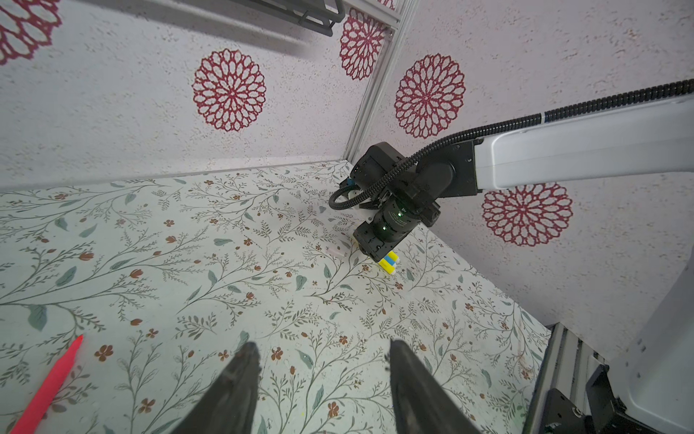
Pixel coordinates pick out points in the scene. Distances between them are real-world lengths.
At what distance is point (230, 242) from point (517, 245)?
67.0 cm

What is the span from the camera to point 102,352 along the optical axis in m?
0.28

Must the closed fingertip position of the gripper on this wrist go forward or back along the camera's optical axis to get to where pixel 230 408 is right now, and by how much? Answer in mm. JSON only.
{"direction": "back", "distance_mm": 28}

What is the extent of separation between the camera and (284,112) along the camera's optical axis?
675mm

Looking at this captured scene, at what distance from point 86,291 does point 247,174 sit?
0.39m

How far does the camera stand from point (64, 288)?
31.6 cm

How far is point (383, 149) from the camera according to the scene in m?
0.34

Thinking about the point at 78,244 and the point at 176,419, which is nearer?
the point at 176,419

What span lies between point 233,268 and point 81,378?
20.3 centimetres

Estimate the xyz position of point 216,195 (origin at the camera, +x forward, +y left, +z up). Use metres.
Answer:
(0.536, 0.242, 0.039)

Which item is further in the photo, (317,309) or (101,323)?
(317,309)

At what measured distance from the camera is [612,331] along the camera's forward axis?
19.87 inches

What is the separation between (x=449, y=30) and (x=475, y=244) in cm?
53.5

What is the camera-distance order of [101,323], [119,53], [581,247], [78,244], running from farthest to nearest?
1. [581,247]
2. [119,53]
3. [78,244]
4. [101,323]

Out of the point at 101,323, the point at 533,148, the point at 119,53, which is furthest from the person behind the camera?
the point at 119,53

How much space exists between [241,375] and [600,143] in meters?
0.32

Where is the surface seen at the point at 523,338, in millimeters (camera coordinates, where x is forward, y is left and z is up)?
(497, -404, -237)

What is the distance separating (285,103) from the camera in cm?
66.1

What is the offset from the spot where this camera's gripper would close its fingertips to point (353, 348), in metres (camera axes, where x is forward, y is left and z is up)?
(0.280, -0.042, -0.142)

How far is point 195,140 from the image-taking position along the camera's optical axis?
22.63 inches

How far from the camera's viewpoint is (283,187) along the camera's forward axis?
63.9 cm

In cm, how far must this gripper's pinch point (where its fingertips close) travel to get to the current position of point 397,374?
2.7

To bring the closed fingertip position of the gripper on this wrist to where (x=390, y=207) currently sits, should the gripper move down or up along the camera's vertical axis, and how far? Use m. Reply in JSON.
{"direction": "up", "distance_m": 0.061}

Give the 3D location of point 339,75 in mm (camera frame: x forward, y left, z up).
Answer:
(714, -37, 383)

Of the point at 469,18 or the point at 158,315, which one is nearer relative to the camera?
the point at 158,315

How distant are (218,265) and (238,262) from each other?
3.2cm

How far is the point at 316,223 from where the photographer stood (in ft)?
1.88
